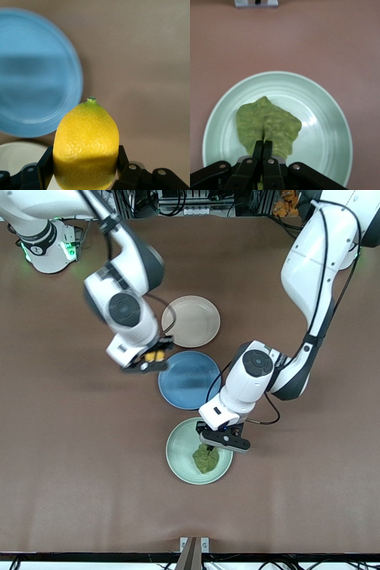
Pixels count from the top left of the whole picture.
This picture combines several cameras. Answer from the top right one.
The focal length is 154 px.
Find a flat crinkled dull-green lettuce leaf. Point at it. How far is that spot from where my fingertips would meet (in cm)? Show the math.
Where the fingertips would meet: pixel (264, 154), depth ≈ 16.4 cm
Flat crinkled dull-green lettuce leaf: pixel (266, 127), depth ≈ 18.0 cm
Forward = object depth − fingertip depth = 18.0 − 16.4 = 1.6 cm
Right of the fingertips ≈ 0.2 cm
Down from the fingertips ≈ -2.6 cm
Distance = √(forward² + right² + down²) = √(1.6² + 0.2² + (-2.6)²) = 3.1 cm
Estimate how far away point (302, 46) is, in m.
0.279
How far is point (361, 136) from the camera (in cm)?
25.1
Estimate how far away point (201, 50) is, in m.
0.241
